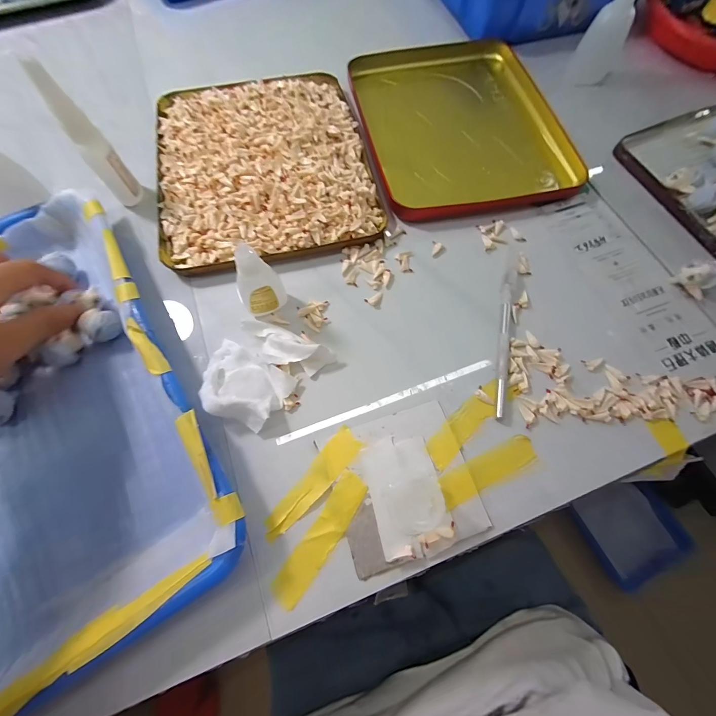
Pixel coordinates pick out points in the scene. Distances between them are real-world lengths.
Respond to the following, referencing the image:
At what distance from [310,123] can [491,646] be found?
518 millimetres

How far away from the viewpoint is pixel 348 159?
317 mm

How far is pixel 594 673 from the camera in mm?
277

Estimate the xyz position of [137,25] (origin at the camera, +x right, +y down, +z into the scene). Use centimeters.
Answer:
(-30.0, -45.3, 42.8)

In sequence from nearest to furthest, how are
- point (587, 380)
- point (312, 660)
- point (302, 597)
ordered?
1. point (302, 597)
2. point (587, 380)
3. point (312, 660)

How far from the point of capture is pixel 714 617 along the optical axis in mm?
844

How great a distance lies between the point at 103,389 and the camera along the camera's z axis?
23.3 cm

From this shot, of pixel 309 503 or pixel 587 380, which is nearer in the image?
pixel 309 503

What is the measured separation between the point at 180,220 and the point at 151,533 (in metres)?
0.249

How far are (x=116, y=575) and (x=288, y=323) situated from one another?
0.195 metres

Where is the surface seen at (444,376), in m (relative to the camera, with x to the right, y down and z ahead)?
(0.067, 0.014, 0.246)

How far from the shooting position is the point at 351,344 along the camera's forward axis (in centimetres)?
25.6

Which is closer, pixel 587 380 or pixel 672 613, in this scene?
pixel 587 380

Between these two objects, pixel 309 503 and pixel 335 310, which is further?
pixel 335 310

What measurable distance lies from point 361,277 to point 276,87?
0.248m

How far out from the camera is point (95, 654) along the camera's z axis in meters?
0.160

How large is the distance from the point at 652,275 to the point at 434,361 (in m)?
0.218

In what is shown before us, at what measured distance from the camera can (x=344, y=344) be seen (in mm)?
255

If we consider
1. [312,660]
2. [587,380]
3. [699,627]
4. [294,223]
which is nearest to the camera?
[587,380]

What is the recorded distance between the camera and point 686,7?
0.409 metres

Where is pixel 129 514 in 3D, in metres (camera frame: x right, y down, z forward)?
(-0.147, 0.101, 0.203)

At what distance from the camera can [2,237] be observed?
25.9cm

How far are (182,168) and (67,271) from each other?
5.46 inches
